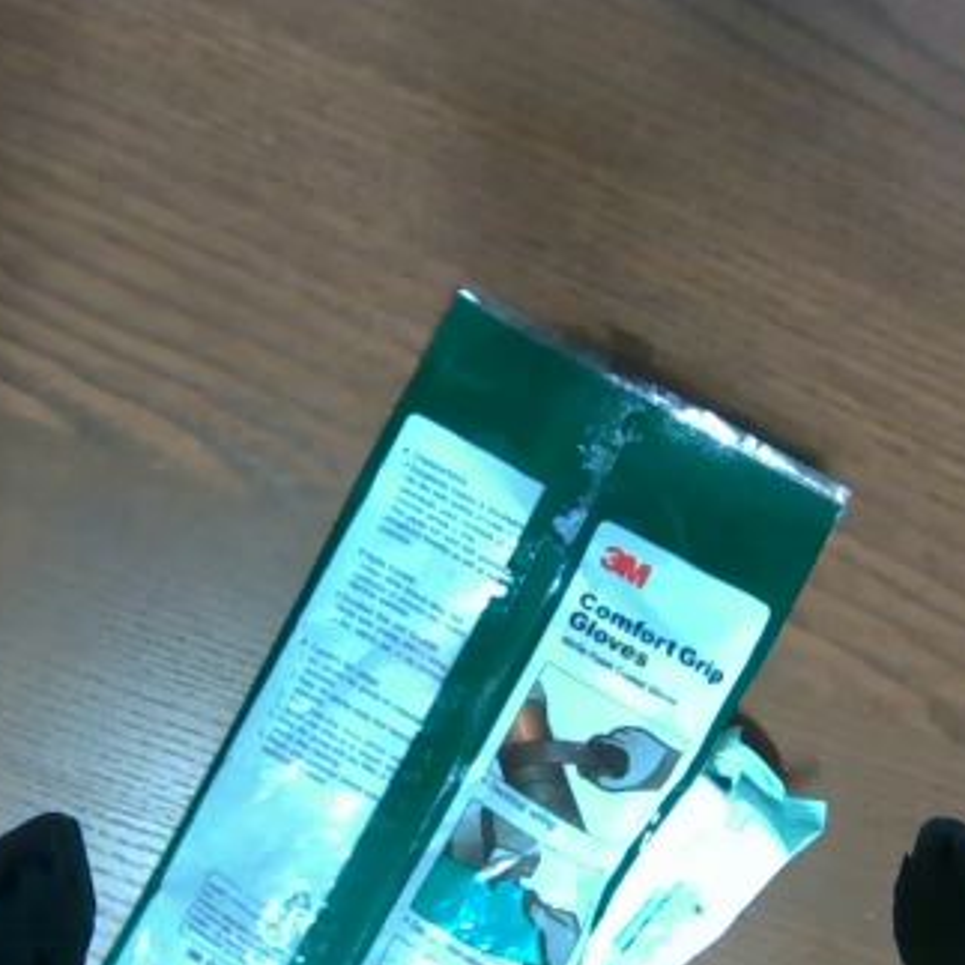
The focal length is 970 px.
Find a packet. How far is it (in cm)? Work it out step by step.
Position in the image: (572, 554)
Endpoints: (263, 671), (628, 863)
Apparent size = √((628 - 263)² + (863 - 671)²) = 412 px
Real size ≈ 12.9 cm
Distance from the camera = focal length · real size / apparent size = 970 · 12.9 / 412 = 30.4 cm
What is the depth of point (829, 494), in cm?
30.4
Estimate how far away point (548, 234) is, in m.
0.318
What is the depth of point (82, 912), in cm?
10.1
